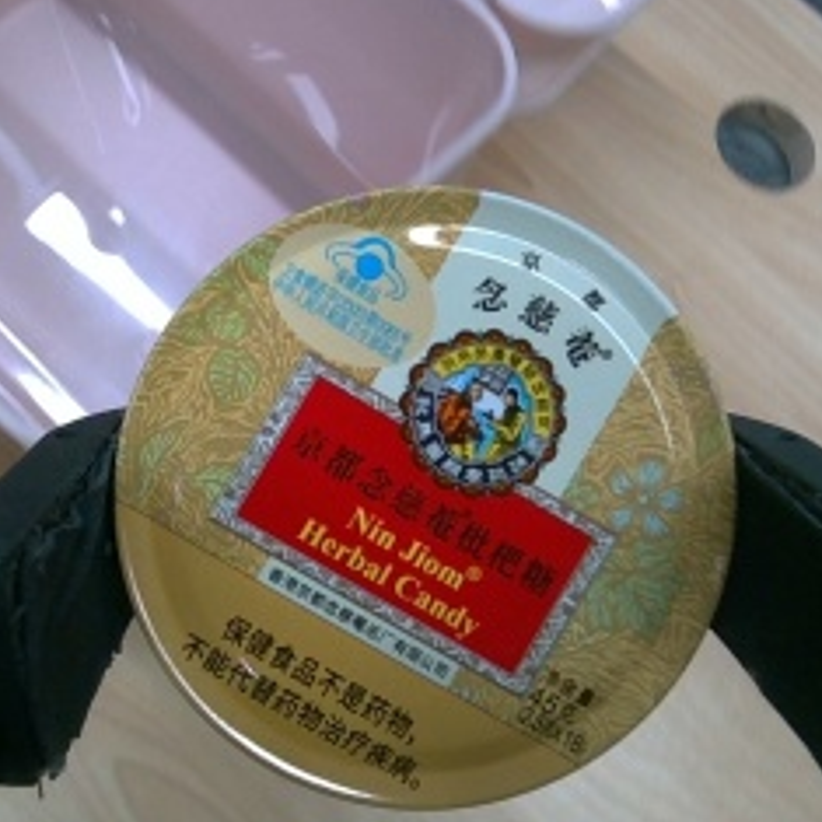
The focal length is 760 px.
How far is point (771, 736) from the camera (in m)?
0.281
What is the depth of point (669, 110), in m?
0.352
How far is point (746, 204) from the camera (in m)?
0.343
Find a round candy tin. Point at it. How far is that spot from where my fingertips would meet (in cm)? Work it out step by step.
Where the fingertips would meet: at (405, 449), depth ≈ 11.2 cm
Round candy tin: at (424, 477), depth ≈ 8.0 cm
Forward = object depth - fingertip depth = 8.0 - 11.2 = -3.2 cm
Right of the fingertips ≈ 0.0 cm
Down from the fingertips ≈ 0.1 cm
Total distance = √(forward² + right² + down²) = √((-3.2)² + 0.0² + 0.1²) = 3.2 cm
